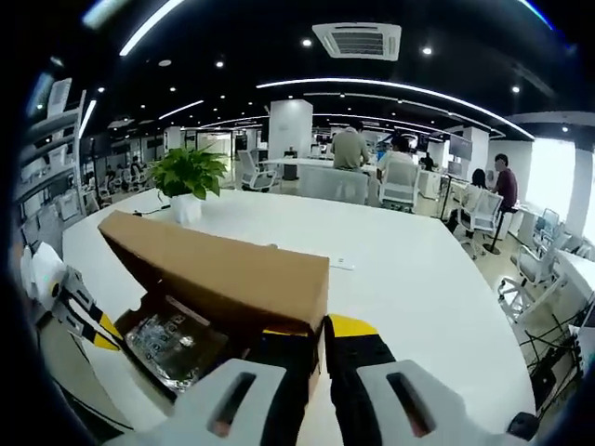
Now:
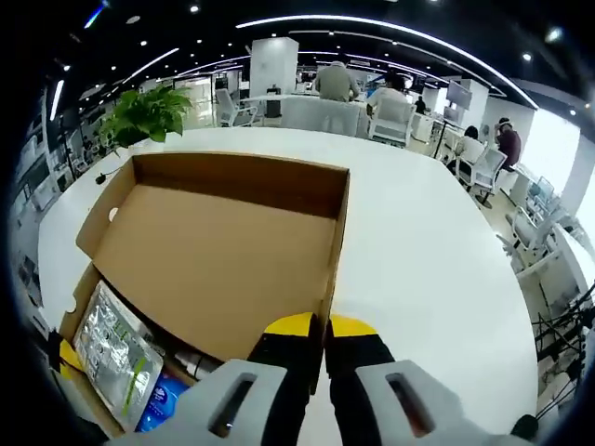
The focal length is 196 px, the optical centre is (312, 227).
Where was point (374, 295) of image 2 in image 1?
[370, 321]
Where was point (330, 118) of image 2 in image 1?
[343, 184]
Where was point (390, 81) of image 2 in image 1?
[396, 144]
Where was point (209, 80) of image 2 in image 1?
[230, 136]
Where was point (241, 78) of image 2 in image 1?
[259, 138]
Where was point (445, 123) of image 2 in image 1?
[450, 177]
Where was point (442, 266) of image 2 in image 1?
[425, 303]
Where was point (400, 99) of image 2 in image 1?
[406, 161]
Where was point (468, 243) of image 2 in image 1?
[452, 286]
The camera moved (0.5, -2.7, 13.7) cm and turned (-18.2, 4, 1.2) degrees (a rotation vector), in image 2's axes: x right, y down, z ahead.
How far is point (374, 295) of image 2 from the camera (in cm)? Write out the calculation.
Match in image 1: (370, 321)
Lens distortion: too large to triangulate
Estimated depth ≈ 25.0 cm
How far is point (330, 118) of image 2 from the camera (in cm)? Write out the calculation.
Match in image 1: (343, 184)
Lens distortion: too large to triangulate
Estimated depth ≈ 100.7 cm
